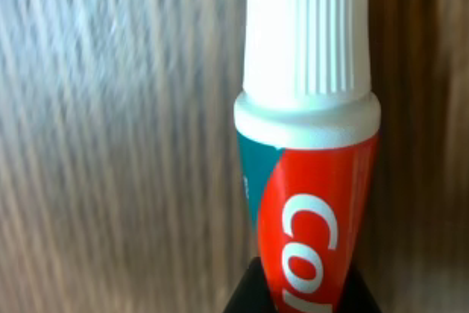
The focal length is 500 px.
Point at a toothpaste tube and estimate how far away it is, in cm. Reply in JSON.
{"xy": [307, 107], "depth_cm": 6.4}
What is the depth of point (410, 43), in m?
0.080
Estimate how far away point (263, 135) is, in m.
0.064
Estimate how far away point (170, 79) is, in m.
0.089
